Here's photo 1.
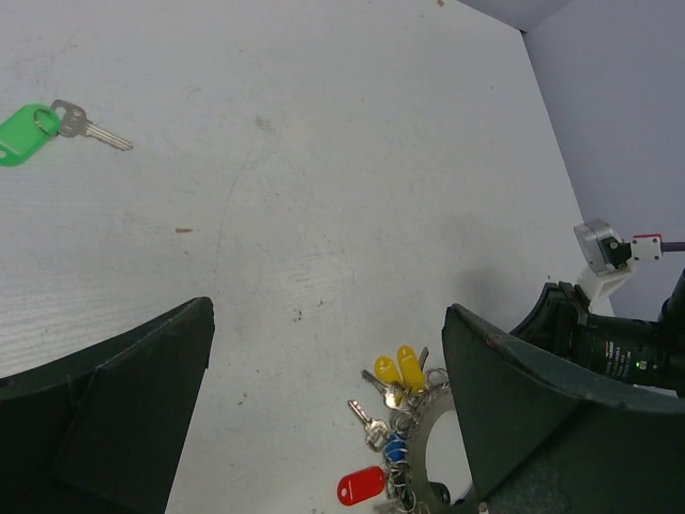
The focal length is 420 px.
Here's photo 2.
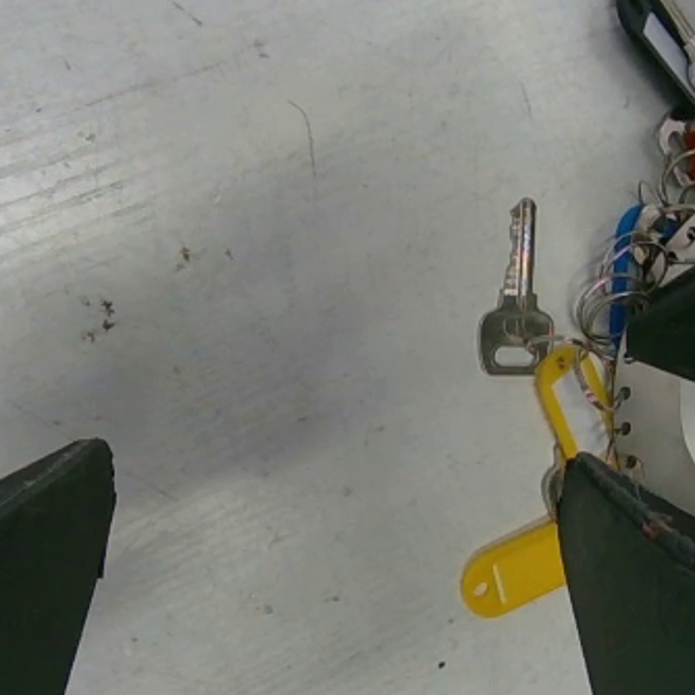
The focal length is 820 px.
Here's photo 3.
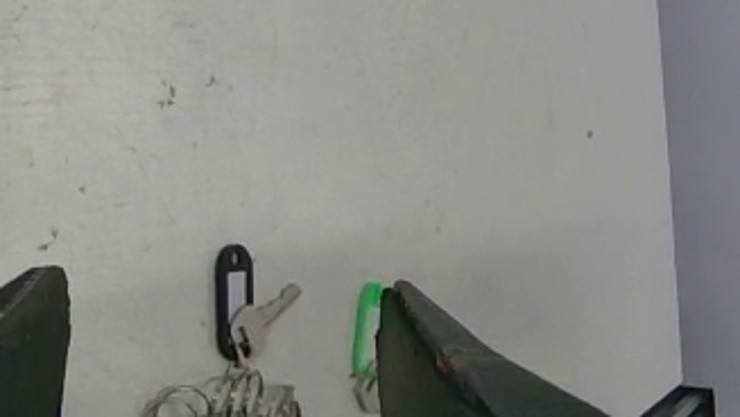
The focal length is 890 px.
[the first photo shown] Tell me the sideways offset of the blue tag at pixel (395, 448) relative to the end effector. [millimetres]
right by 53

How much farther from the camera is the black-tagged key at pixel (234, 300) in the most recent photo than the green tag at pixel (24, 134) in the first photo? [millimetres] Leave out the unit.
112

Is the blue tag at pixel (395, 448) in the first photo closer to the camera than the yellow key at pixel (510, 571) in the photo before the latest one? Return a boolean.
False

